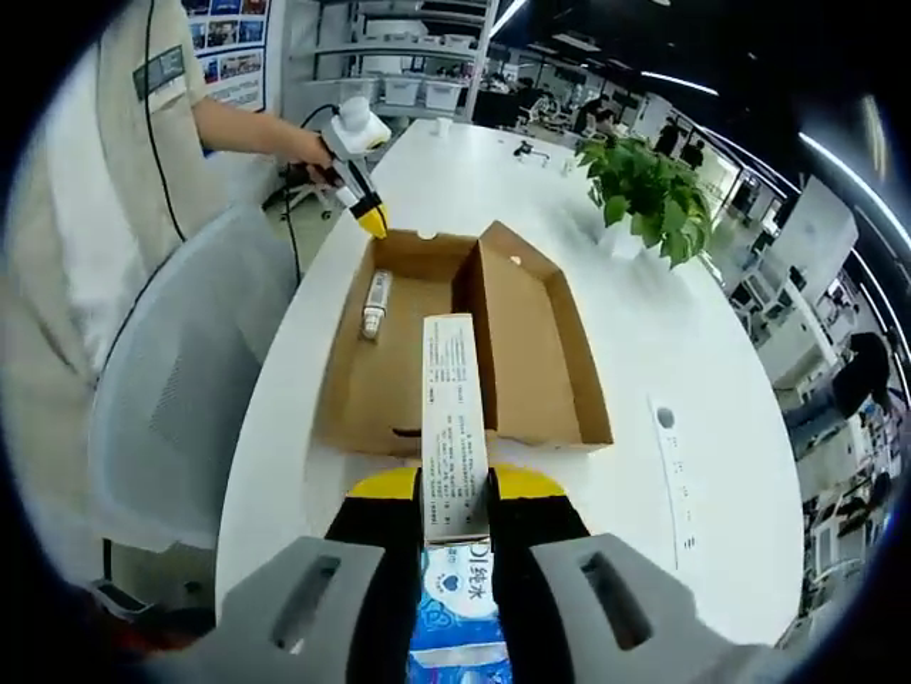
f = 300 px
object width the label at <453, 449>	26mm
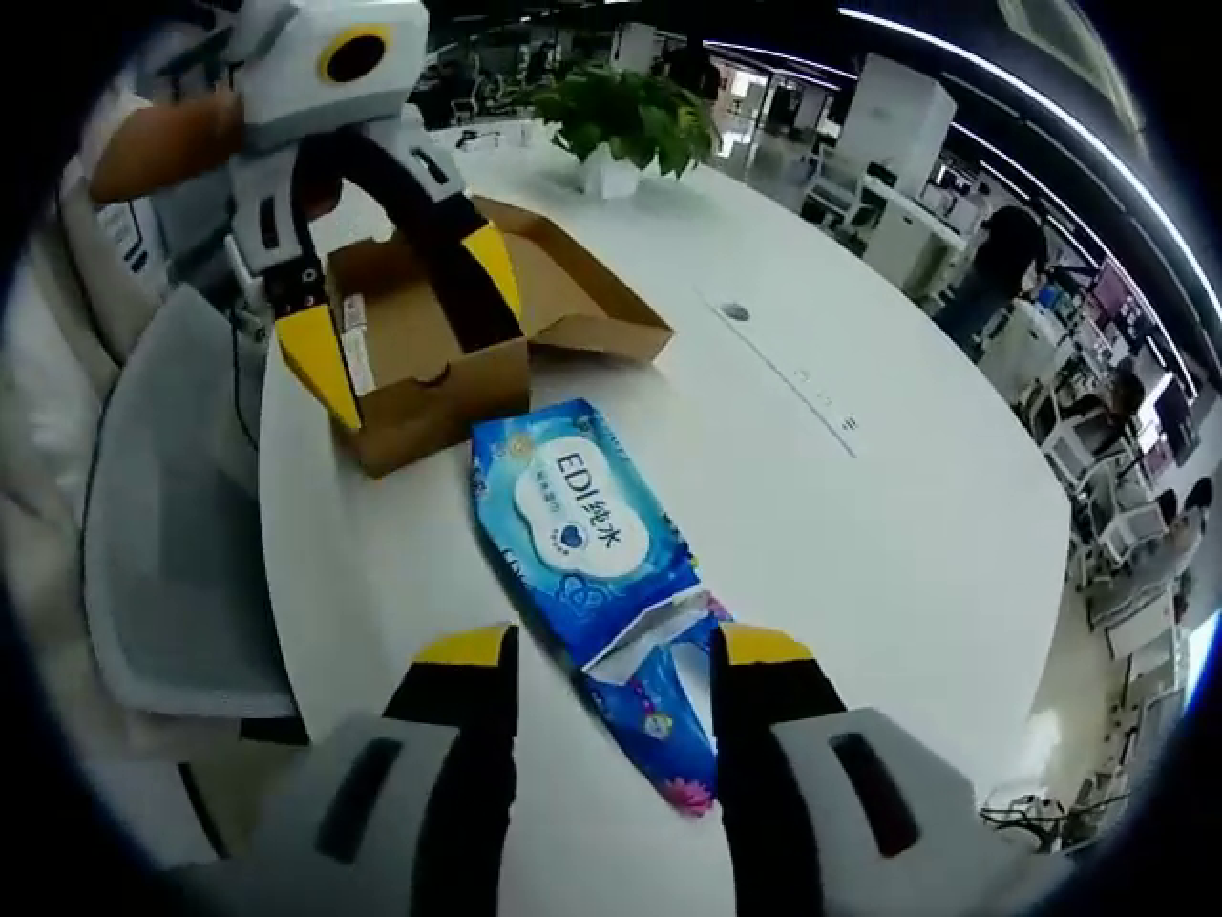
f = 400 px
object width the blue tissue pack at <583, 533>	111mm
